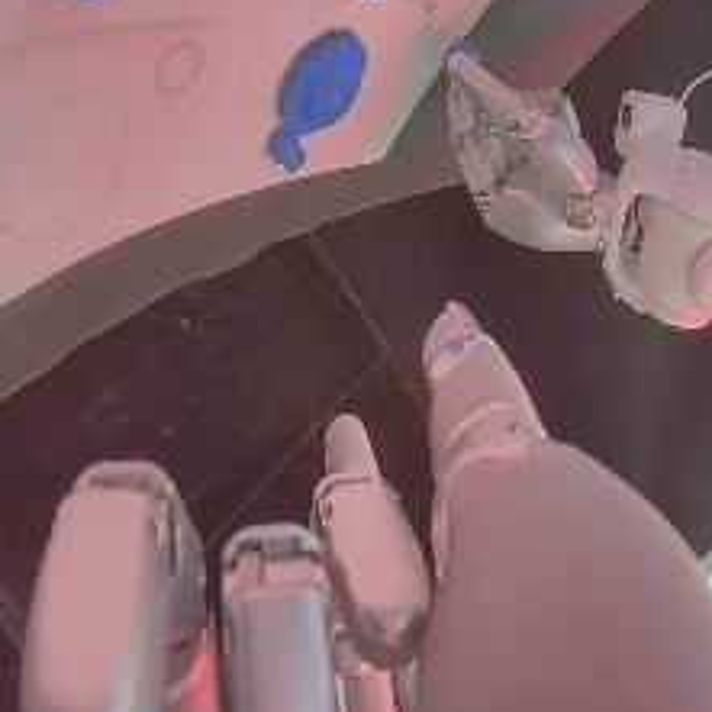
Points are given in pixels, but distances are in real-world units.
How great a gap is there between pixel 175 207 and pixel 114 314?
0.077 metres

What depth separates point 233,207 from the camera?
32.3 cm

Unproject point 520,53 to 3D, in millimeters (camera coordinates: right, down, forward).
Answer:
(164, -286, 444)

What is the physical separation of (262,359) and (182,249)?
59.3cm

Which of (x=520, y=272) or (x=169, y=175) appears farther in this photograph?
(x=520, y=272)

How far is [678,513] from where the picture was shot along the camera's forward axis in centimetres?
96.2

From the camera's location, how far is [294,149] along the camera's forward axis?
28.9 centimetres

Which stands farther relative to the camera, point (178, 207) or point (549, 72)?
point (549, 72)

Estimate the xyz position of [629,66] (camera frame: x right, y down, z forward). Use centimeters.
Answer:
(41.6, -42.3, 59.8)

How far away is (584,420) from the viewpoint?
1019mm

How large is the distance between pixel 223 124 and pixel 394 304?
2.842ft

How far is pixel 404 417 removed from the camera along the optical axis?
3.664ft

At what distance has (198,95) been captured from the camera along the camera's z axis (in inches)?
8.41

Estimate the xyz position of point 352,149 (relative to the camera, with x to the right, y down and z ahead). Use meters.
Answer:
(-0.008, -0.148, 0.389)

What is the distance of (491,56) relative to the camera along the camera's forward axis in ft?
1.345

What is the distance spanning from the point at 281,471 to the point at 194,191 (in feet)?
2.163

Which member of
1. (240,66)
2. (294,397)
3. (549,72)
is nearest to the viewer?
(240,66)

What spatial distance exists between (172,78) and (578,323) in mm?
1000

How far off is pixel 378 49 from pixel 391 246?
772 mm

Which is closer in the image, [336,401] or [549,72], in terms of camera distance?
[549,72]

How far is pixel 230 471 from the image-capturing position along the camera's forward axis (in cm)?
81.0

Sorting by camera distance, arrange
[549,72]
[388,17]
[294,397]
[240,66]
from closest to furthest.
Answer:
[240,66] → [388,17] → [549,72] → [294,397]

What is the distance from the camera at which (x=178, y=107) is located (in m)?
0.210
